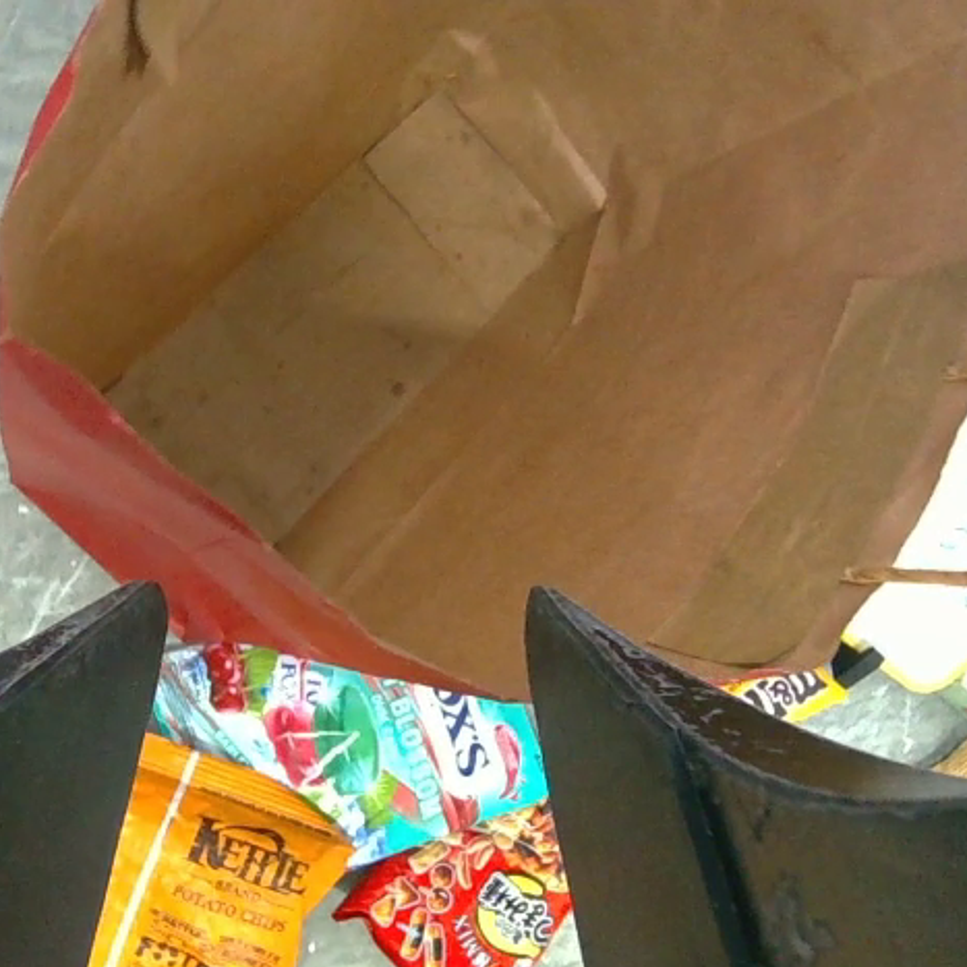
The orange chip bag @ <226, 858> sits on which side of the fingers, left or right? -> Left
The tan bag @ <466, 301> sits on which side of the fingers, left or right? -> Right
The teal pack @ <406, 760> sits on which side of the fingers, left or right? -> Right
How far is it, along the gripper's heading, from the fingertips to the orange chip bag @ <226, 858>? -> Around 2.5 centimeters
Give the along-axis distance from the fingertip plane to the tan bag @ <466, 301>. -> Around 29.6 centimeters
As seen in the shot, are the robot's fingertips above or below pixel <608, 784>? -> Above
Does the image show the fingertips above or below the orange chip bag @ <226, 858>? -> Above
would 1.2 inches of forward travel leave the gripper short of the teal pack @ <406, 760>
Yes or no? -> Yes
